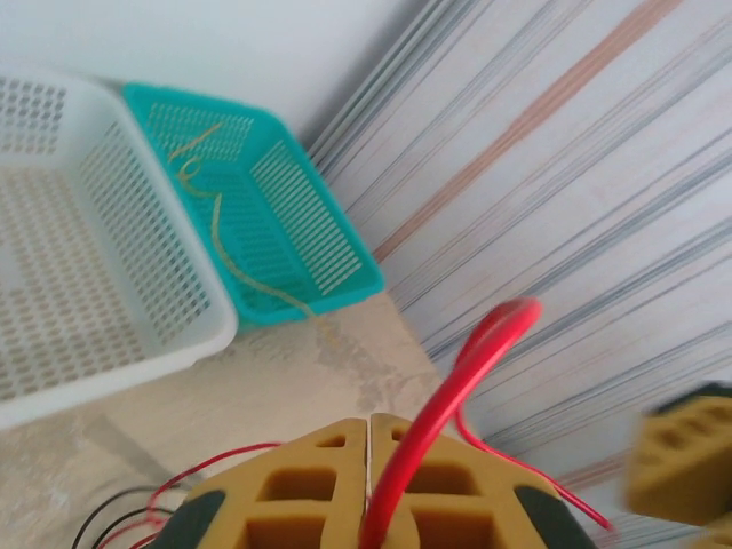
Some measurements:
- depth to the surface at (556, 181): 70.5 centimeters.
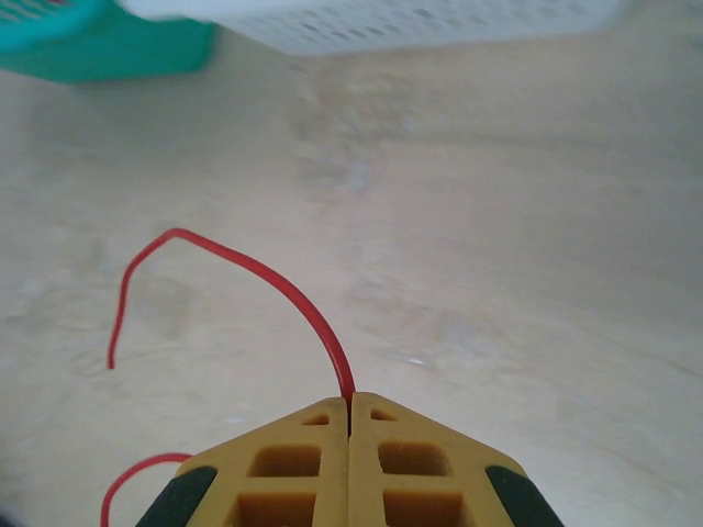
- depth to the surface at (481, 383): 21.0 centimeters.
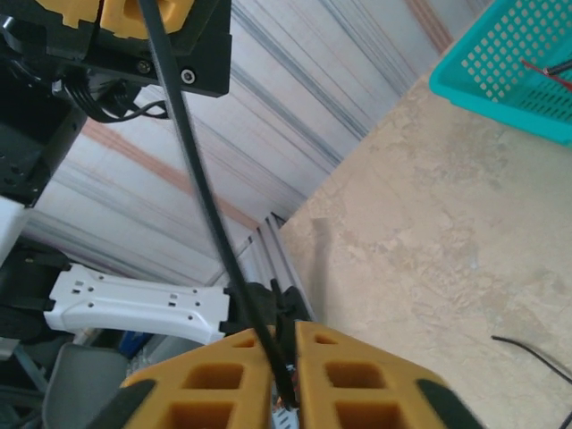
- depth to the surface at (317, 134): 70.5 centimeters.
